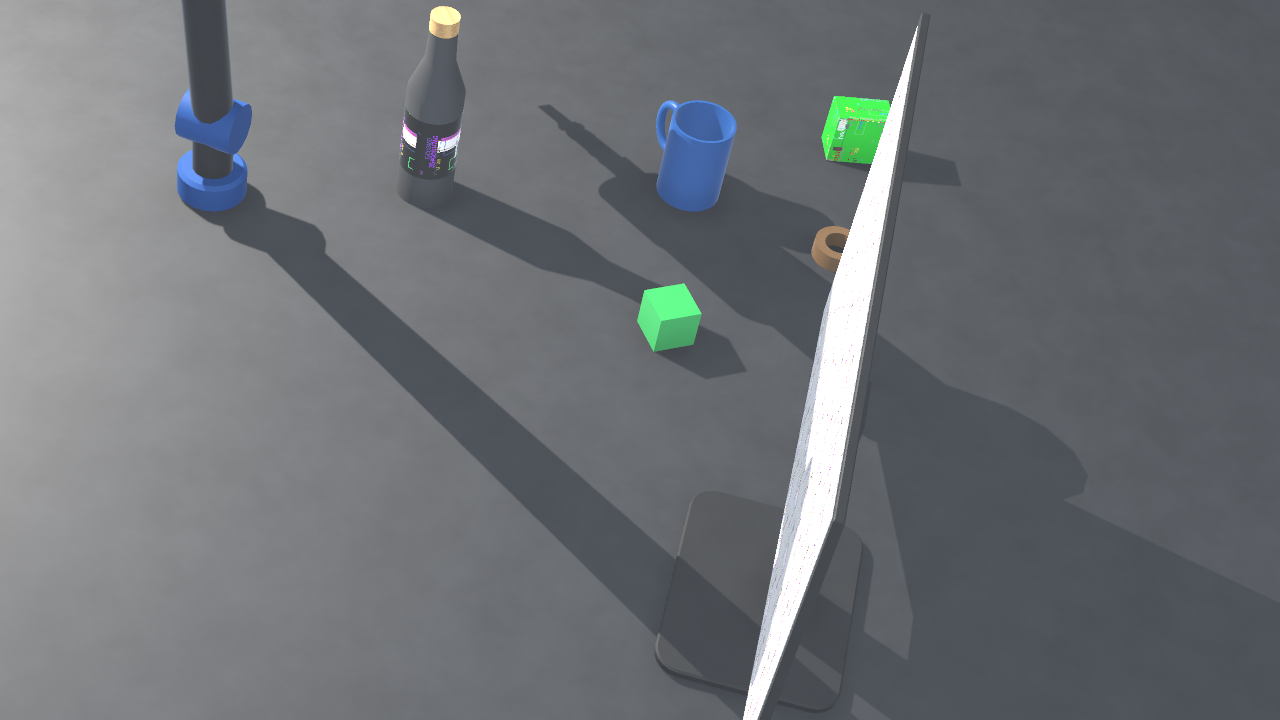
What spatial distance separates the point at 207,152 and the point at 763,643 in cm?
81.0

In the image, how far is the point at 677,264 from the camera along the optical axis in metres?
2.17

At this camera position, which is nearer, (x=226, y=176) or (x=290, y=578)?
(x=290, y=578)

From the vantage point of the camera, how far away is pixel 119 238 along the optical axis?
2.06 metres

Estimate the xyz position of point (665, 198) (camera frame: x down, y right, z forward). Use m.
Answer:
(-0.177, 0.028, 2.235)

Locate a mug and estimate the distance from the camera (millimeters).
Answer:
(694, 153), 2175 millimeters

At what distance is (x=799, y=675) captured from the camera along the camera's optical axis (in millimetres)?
1810

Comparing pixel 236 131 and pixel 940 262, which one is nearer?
pixel 236 131

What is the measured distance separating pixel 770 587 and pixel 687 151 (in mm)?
611

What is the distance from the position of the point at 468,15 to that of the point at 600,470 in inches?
27.87

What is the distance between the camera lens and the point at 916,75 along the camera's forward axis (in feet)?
5.55

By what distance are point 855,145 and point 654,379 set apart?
1.459 feet

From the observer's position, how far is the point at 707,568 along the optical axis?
1877 millimetres

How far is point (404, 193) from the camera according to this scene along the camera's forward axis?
85.06 inches

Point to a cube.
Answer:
(669, 317)

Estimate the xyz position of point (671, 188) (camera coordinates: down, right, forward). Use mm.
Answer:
(-187, 34, 2220)

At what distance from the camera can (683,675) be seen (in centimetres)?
179.2

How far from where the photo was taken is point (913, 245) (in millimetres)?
2257

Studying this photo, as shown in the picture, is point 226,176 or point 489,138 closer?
point 226,176
